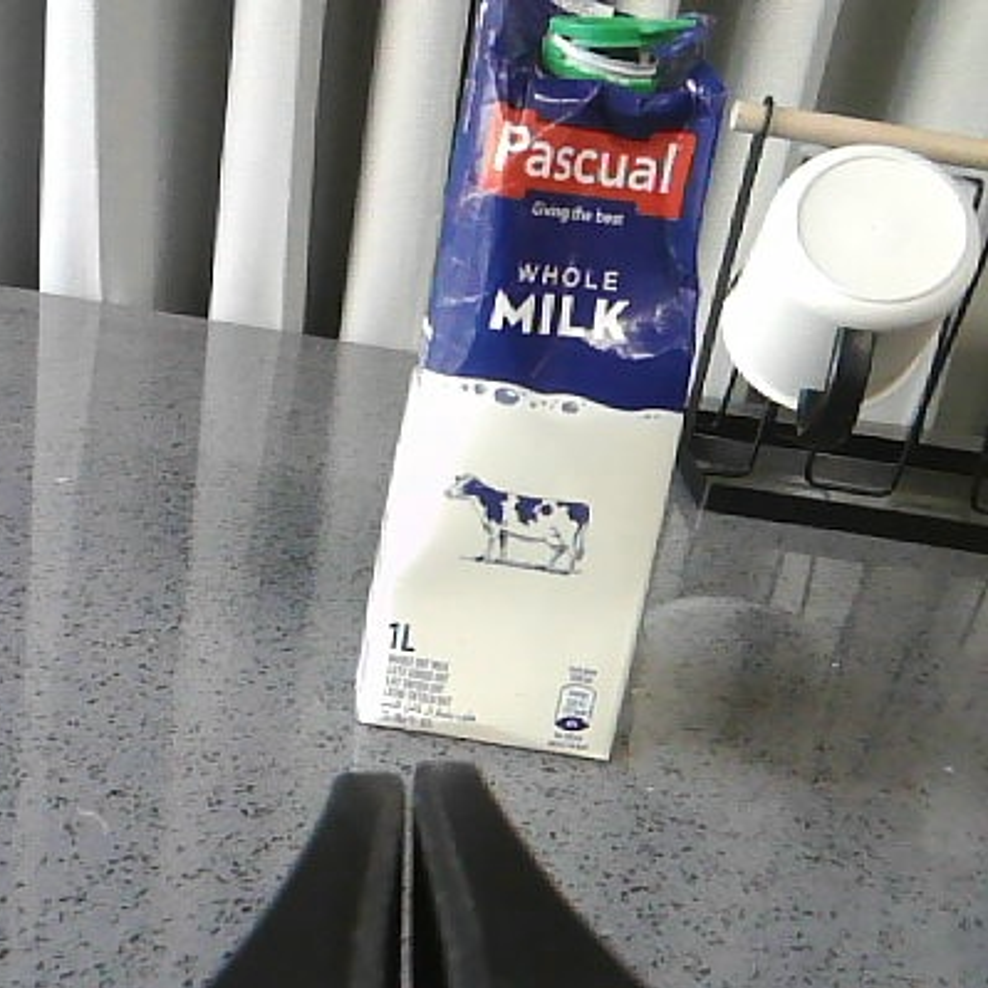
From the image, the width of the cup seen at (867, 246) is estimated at 0.09 metres.
